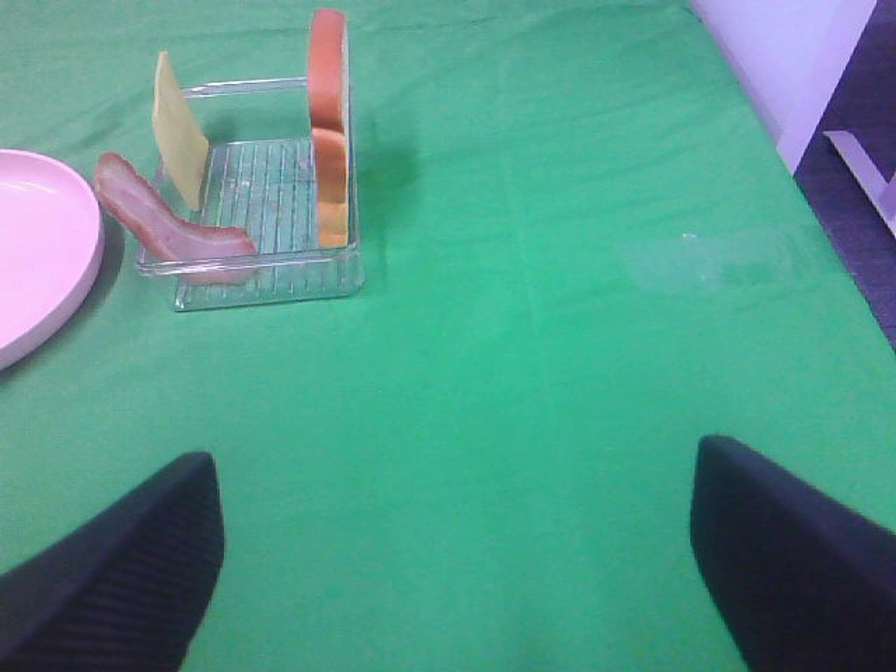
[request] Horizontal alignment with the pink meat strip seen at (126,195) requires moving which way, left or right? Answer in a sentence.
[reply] The lateral correction needed for the pink meat strip seen at (126,195) is to the left.
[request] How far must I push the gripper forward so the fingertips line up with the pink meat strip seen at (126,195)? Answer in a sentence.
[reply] The forward offset of the pink meat strip seen at (126,195) from the gripper's fingertips along the tool axis is 12.4 inches.
